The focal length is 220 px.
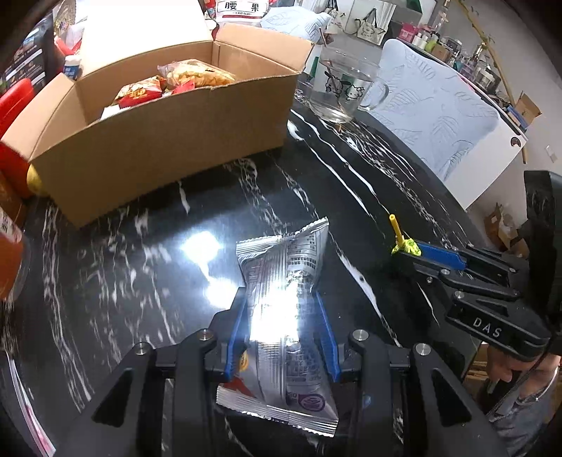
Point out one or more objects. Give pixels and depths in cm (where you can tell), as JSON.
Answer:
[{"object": "cardboard box", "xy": [164, 148], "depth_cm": 13.7}, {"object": "black marble table", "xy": [140, 266], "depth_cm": 13.3}, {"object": "silver snack packet", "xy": [284, 316]}]

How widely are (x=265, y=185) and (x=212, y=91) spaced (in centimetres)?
9.6

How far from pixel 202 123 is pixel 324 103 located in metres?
0.198

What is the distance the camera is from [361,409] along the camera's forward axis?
0.044 metres

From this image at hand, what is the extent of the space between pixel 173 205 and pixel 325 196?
137 mm

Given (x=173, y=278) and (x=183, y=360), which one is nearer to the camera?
(x=183, y=360)

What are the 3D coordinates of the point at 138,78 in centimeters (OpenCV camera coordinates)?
(-22.3, -25.0, 21.2)

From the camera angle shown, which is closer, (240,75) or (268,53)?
(268,53)

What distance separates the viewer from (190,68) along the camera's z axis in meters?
0.177

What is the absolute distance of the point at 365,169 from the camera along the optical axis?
0.235 m

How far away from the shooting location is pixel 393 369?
0.062 m

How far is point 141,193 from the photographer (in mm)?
159

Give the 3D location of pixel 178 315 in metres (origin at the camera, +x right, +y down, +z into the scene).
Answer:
(-0.066, 0.050, 0.123)

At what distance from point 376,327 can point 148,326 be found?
0.162m

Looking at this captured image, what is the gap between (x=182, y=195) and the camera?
0.558 feet

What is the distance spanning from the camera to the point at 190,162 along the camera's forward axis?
167mm

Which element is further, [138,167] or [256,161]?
[256,161]

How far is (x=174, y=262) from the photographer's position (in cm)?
14.1
